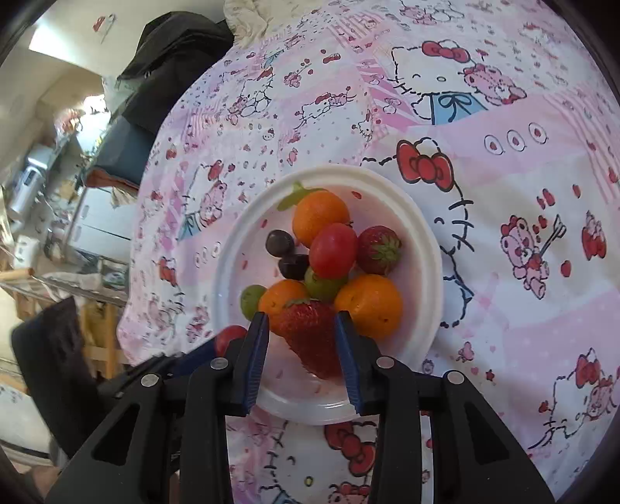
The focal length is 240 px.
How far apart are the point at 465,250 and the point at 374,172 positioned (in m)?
0.082

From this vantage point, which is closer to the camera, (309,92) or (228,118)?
(309,92)

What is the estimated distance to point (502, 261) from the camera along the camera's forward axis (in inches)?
4.22

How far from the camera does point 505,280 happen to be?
104 millimetres

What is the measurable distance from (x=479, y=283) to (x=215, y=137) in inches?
15.57

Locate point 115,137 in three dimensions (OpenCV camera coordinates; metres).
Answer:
(-0.433, -0.281, 0.379)

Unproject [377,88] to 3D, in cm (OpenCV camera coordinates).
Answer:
(7.4, -16.3, 18.0)

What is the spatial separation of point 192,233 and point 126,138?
0.392m

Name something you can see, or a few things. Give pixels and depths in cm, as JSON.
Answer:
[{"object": "large strawberry", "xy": [310, 333], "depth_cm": 13.1}, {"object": "tomato", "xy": [334, 250], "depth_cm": 13.9}, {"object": "plate", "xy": [423, 240], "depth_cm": 13.0}]

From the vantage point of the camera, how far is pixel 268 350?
0.198 meters

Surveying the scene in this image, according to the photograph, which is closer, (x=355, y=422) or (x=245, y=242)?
(x=355, y=422)

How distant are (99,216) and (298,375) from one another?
8.821 ft

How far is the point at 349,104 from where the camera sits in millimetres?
199

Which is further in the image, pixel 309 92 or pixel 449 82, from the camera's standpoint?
pixel 309 92

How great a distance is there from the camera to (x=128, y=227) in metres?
2.095

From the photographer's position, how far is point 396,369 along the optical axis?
73mm

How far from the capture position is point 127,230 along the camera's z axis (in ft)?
6.837

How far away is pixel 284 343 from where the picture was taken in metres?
0.195
